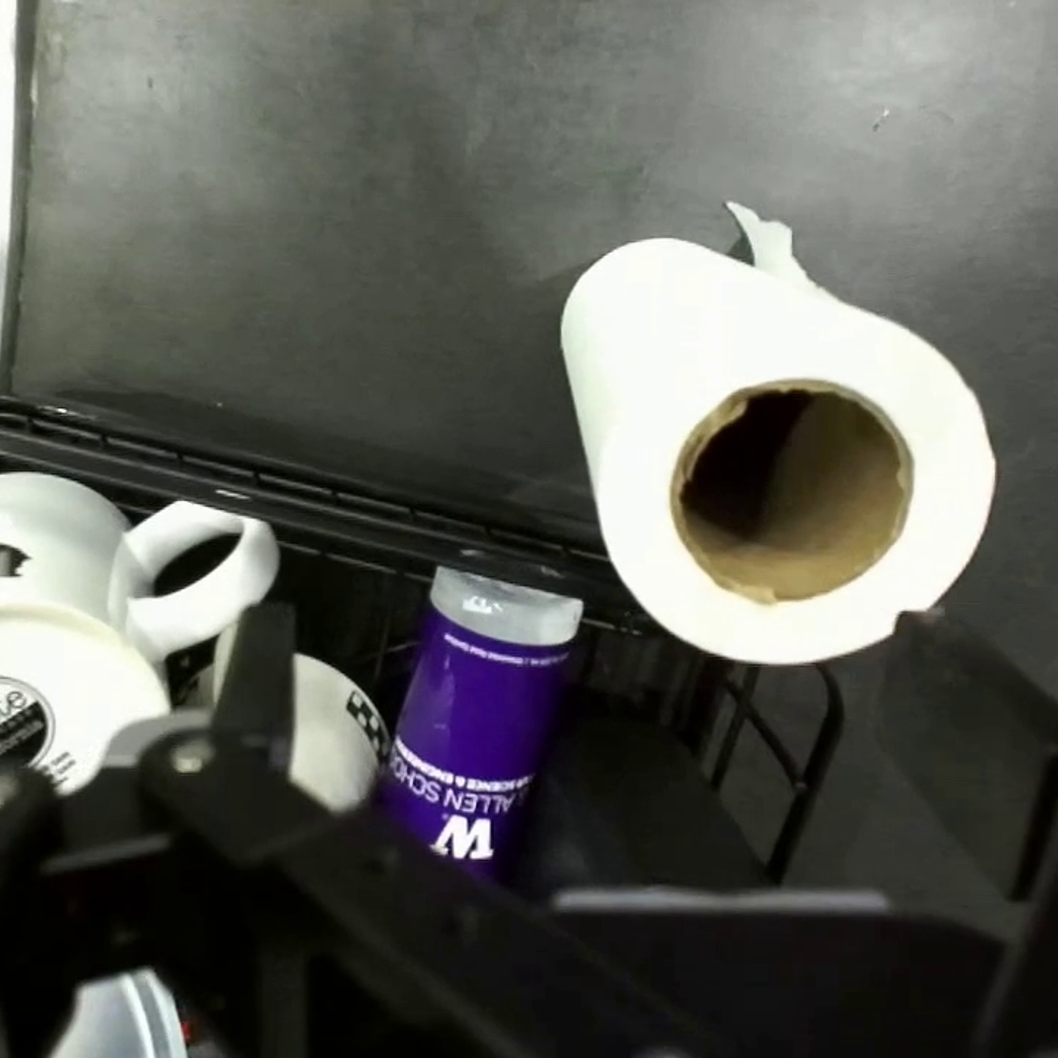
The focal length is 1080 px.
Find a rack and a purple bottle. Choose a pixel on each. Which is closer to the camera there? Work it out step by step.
Rack: at (363, 597), depth ≈ 39.6 cm
Purple bottle: at (500, 626), depth ≈ 32.7 cm
Comparison: 32.7 < 39.6
Answer: purple bottle
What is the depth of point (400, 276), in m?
0.391
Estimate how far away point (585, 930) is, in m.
0.088
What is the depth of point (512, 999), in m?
0.074
